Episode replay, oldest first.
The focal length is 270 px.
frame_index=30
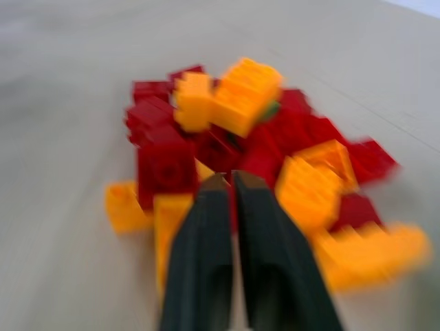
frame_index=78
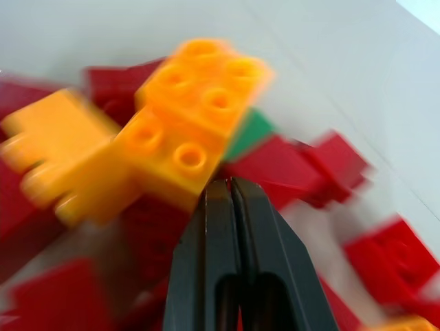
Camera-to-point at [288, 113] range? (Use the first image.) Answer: ~18.8 cm
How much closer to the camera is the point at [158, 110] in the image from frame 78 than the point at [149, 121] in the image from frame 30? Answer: 9.1 cm
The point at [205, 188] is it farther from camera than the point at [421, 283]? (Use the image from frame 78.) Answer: no
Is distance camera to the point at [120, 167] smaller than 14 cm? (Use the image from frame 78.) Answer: yes
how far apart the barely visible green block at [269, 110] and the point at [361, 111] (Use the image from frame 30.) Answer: ~12.3 cm
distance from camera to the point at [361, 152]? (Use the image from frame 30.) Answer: ~18.8 cm
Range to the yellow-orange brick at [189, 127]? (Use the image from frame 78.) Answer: ~8.4 cm
